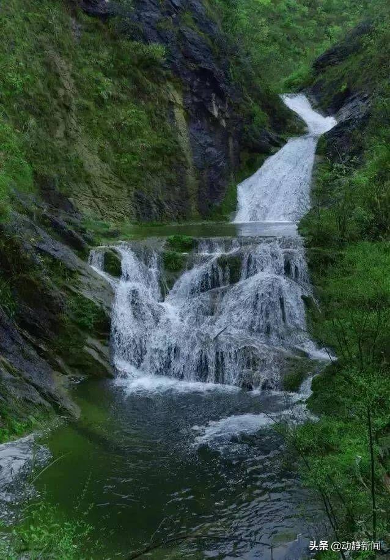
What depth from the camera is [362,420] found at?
16.3 feet

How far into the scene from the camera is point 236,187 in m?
23.6

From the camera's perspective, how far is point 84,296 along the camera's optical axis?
464 inches

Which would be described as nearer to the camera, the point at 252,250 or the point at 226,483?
the point at 226,483

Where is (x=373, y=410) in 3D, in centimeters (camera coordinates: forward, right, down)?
(450, 171, 125)

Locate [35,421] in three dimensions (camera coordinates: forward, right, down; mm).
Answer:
(7754, -2628, 2336)

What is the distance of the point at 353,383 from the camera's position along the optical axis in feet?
18.0

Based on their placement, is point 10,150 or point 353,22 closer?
point 10,150

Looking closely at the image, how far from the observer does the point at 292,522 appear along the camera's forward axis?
17.9ft

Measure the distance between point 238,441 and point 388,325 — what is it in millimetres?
2983

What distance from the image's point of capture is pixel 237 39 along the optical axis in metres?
27.5

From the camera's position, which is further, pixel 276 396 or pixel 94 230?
pixel 94 230

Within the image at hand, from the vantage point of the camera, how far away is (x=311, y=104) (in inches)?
1238

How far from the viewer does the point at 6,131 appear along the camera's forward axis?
1389 cm

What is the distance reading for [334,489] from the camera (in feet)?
14.5

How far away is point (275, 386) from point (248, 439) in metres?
2.69

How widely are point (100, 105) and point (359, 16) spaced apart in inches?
1303

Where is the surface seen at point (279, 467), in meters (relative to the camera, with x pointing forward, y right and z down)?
(6.71, 1.21, 2.68)

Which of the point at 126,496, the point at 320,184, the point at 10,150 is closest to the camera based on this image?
the point at 126,496

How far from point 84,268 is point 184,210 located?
30.3 ft

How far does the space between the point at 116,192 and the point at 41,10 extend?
7.76m

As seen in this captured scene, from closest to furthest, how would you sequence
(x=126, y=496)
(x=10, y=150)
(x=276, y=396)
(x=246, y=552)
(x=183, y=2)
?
(x=246, y=552)
(x=126, y=496)
(x=276, y=396)
(x=10, y=150)
(x=183, y=2)

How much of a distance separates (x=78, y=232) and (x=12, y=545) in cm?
1075
